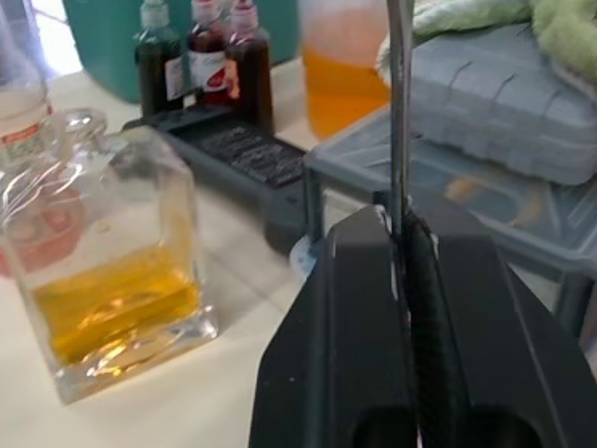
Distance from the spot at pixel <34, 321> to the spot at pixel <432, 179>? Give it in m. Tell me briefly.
That's roughly 0.210 m.
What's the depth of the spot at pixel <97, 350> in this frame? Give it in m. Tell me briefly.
Around 0.333 m.
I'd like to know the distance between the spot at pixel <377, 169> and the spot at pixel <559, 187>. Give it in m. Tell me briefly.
They're about 0.095 m apart.
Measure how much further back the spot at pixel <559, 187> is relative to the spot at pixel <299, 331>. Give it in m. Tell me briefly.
It's 0.249 m farther away.
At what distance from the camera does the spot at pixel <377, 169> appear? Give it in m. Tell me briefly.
Depth: 0.337 m.
